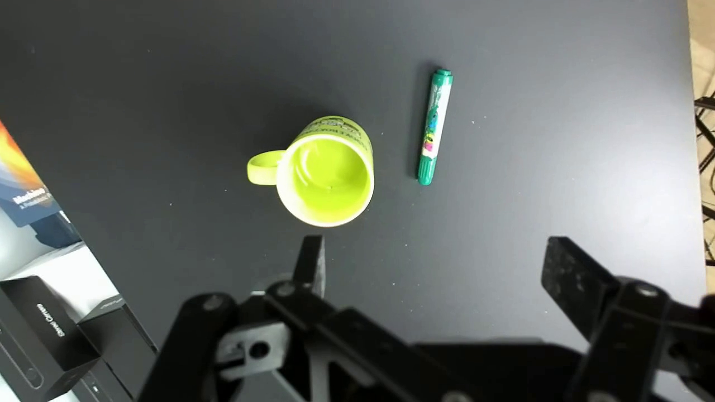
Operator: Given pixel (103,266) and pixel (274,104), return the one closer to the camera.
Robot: Pixel (274,104) is in front.
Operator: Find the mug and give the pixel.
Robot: (329,181)
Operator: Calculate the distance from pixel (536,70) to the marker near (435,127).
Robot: Just about 0.114 m.
